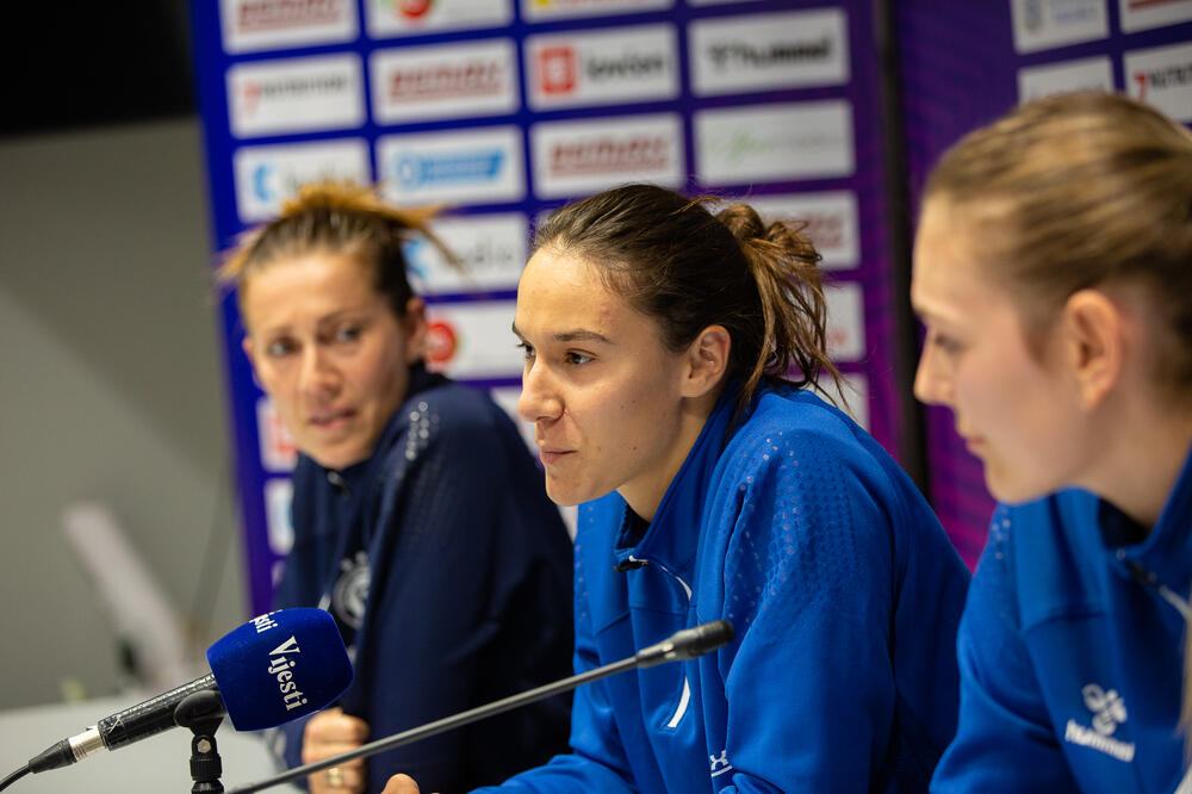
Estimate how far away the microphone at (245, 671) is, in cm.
283.9
